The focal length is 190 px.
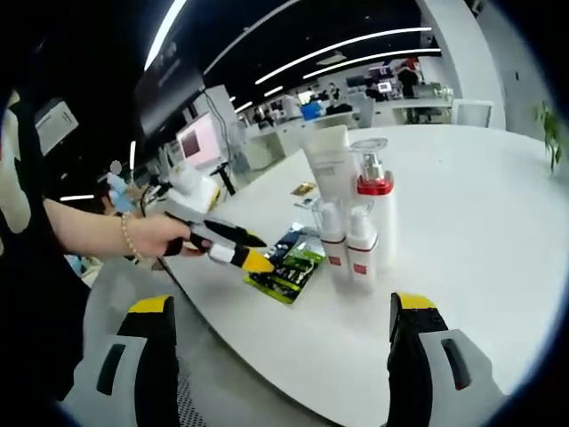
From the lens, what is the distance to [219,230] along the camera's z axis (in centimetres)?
30.4

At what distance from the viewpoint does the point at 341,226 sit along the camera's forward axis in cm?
18.4

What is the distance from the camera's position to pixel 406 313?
0.223 ft

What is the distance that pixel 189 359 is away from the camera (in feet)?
0.661

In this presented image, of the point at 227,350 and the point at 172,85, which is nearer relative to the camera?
the point at 227,350

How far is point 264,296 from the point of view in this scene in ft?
0.874

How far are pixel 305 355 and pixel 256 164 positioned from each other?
3876mm

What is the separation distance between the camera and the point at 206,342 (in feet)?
0.742

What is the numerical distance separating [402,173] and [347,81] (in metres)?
5.260

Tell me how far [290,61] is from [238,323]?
572.3cm

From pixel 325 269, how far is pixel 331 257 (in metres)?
0.069

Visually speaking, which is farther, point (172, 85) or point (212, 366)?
point (172, 85)

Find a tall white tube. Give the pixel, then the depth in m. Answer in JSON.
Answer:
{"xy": [331, 169], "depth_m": 0.202}

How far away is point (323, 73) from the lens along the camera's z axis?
4.125 m

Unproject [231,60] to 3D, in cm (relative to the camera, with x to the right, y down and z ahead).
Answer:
(-110.2, -341.0, 301.1)

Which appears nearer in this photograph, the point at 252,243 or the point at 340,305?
the point at 340,305

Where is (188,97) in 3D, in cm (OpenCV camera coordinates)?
(-35.8, -45.3, 56.1)

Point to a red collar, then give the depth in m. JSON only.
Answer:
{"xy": [375, 187], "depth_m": 0.167}

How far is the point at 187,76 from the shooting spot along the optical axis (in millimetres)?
502
